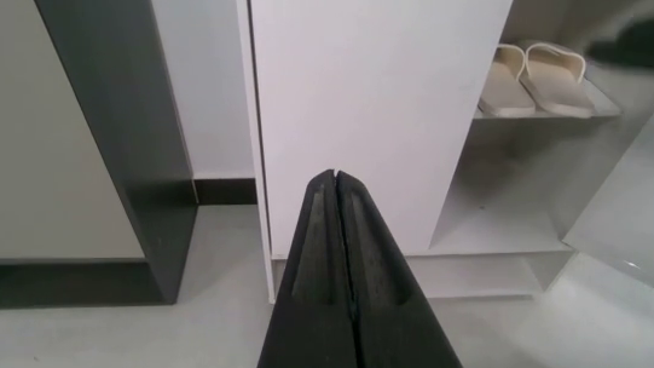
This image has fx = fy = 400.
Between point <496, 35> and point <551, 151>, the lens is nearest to point <496, 35>.
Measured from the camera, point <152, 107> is 26.7in away.
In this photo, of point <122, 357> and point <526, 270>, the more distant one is point <526, 270>.
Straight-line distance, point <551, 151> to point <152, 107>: 28.8in.
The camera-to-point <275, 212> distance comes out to 25.6in.
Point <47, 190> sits 21.3in from the camera.
